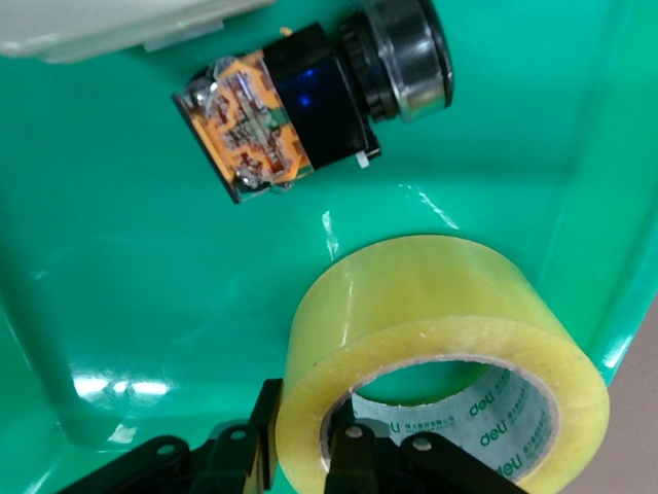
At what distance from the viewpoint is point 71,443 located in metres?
0.190

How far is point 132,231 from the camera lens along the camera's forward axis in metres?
0.140

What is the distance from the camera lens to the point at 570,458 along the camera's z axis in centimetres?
13.3

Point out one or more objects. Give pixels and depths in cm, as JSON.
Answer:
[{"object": "green tray", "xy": [123, 258], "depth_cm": 14.5}, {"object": "tape", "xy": [432, 298], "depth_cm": 11.4}]

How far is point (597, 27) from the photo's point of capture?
0.386 ft

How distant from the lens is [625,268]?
13.9 cm

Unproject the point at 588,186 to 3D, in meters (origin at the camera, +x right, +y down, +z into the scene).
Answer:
(0.091, -0.023, 0.141)

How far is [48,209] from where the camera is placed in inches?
5.25

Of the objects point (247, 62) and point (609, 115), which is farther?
point (609, 115)

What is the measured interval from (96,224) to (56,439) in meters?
0.118

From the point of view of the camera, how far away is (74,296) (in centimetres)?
15.2

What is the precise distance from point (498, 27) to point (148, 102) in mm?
106

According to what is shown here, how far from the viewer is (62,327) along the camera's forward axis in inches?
6.23

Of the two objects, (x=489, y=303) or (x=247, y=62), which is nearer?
(x=247, y=62)

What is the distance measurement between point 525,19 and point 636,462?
26.6 cm

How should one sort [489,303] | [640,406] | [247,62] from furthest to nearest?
[640,406] → [489,303] → [247,62]

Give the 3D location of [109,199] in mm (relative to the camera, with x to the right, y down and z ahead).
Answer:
(-75, -18, 133)

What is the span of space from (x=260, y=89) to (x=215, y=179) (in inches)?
1.82
